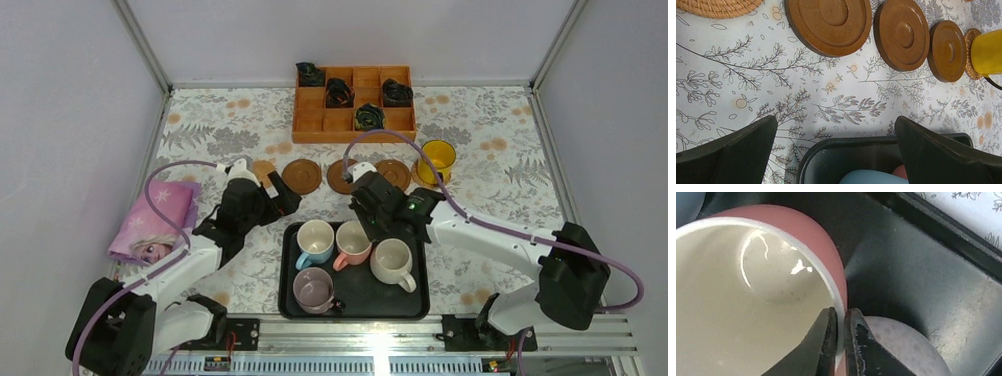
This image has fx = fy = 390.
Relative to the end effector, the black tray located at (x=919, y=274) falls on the right.
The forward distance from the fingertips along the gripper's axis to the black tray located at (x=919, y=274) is 71 mm.
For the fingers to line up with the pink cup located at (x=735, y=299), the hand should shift 52 mm left.
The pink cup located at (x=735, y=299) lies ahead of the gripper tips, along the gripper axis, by 30 mm.
